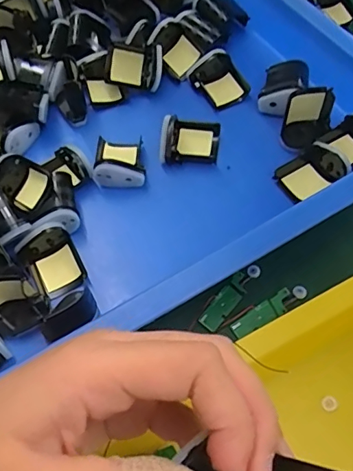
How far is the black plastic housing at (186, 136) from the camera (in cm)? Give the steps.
Edges: (160, 139), (219, 139)
Actual size ≈ 4.3 cm
Apparent size = 219 - 160 = 59 px
Focal length ≈ 480 px
Distance = focal length * actual size / apparent size = 480 * 4.3 / 59 = 35.0 cm
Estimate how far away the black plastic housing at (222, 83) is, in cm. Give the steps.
Edges: (202, 56), (234, 104)
Actual size ≈ 4.6 cm
Apparent size = sqrt((234 - 202)^2 + (104 - 56)^2) = 58 px
Distance = focal length * actual size / apparent size = 480 * 4.6 / 58 = 38.1 cm
